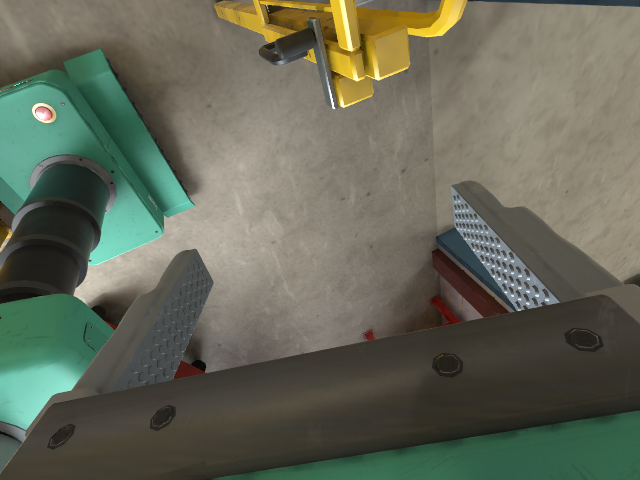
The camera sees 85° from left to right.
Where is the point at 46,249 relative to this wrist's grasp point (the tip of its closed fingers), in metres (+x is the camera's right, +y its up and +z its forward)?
(-0.512, -0.019, 0.499)

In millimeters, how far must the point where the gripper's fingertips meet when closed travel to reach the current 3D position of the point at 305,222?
1462

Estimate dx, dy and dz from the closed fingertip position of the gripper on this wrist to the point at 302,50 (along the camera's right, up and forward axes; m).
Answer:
(-0.018, 0.179, 0.179)

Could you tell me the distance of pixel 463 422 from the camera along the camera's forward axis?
1.89 inches

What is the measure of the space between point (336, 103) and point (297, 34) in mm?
75

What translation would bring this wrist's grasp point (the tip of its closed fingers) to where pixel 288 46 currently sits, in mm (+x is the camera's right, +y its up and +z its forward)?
(-31, 178, 171)

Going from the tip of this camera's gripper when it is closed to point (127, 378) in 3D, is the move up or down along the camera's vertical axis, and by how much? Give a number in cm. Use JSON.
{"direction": "down", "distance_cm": 4.0}

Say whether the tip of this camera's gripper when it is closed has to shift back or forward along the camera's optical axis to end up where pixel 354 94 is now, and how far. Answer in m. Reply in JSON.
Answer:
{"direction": "forward", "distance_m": 0.213}

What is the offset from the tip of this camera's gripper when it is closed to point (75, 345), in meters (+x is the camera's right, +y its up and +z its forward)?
(-0.262, -0.114, 0.220)

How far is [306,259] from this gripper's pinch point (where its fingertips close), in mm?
1589

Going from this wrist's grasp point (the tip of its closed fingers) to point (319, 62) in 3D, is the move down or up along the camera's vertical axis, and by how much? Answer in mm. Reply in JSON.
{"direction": "up", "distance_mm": 176}

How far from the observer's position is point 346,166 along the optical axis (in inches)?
60.10

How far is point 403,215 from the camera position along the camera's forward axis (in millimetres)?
1816

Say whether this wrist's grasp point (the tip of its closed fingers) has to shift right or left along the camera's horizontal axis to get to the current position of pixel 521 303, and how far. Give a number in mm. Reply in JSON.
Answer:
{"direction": "right", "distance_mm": 55}

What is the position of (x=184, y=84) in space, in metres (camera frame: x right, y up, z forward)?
(-0.439, 0.504, 1.132)

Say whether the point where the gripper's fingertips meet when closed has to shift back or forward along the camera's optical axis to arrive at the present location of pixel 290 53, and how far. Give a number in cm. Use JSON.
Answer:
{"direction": "forward", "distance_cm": 17.6}

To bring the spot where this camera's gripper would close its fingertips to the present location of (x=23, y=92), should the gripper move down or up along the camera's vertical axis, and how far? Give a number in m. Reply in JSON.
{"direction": "up", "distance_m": 0.342}

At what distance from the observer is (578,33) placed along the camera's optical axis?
159.1 centimetres

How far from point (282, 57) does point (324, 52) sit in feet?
0.135
